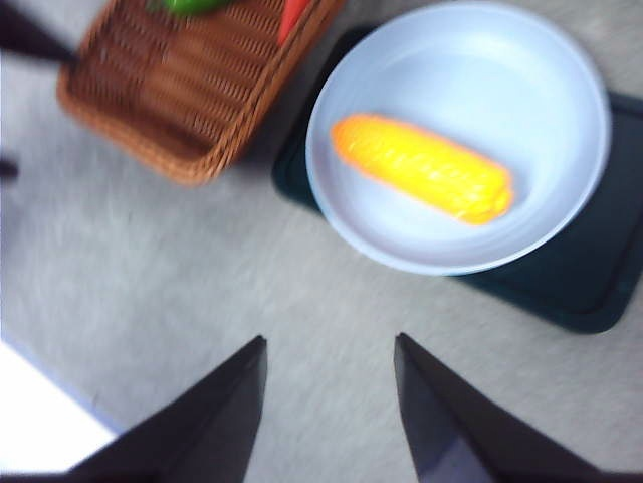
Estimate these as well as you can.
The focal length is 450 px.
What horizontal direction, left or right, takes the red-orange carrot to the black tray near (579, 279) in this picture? Right.
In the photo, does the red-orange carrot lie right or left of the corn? Left.
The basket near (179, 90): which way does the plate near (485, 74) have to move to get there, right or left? Left.
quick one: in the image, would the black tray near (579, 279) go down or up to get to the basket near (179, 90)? Up.
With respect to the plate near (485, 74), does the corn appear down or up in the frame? Down.
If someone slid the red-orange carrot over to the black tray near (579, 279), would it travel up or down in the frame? Down.
